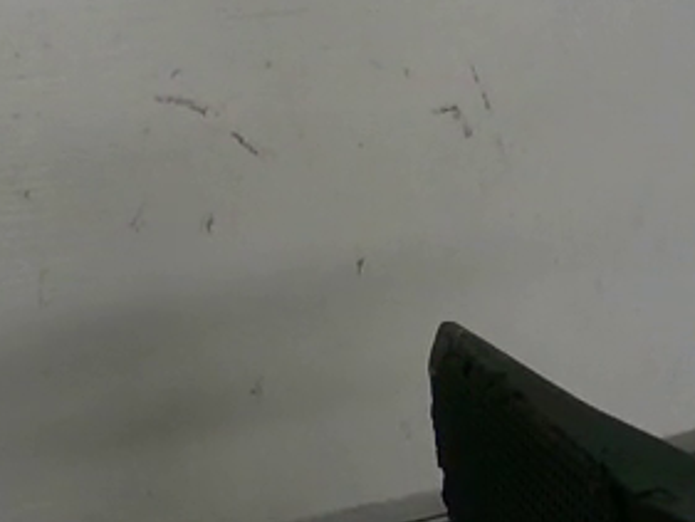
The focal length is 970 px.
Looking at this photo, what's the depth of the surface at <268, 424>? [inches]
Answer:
approximately 12.2 inches
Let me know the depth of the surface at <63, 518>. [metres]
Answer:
approximately 0.291 metres
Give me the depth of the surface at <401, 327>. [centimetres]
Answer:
approximately 31.9 centimetres
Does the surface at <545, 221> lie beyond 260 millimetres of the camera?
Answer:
yes
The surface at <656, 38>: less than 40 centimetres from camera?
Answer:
yes
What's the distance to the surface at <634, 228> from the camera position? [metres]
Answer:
approximately 0.344 metres
